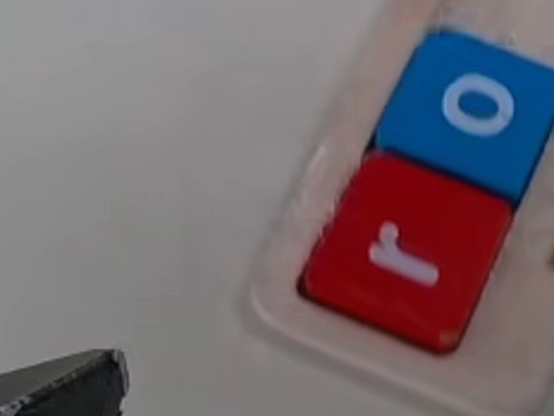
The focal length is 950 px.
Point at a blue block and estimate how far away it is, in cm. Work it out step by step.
Pixel: (471, 111)
Opposite edges: (401, 81), (545, 140)
Apparent size = sqrt((545 - 401)^2 + (140 - 81)^2) = 156 px
Physical size ≈ 3.1 cm
Distance from the camera = focal length * physical size / apparent size = 950 * 3.1 / 156 = 18.9 cm
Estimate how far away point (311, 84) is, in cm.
19.8
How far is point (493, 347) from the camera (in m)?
0.175
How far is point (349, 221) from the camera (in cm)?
17.8
